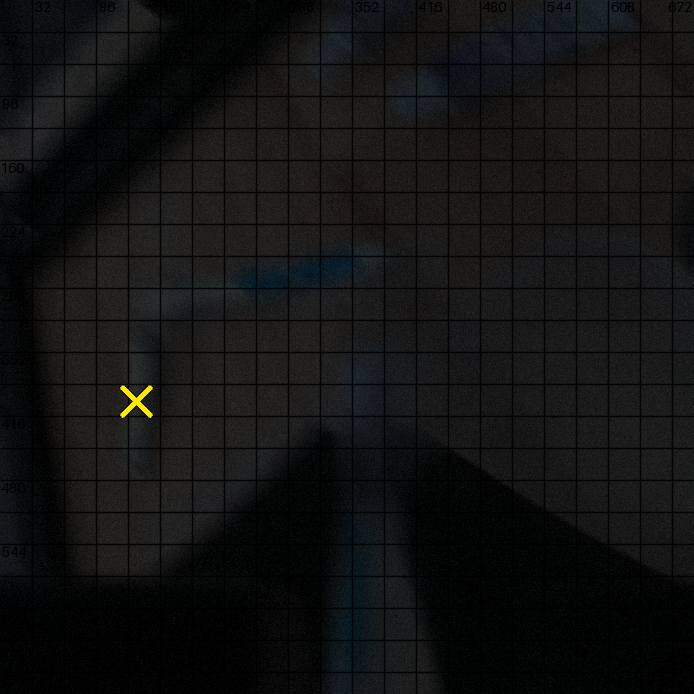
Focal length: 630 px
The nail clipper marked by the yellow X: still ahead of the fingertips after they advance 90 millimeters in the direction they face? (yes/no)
Yes.
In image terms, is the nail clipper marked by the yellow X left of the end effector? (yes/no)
Yes.
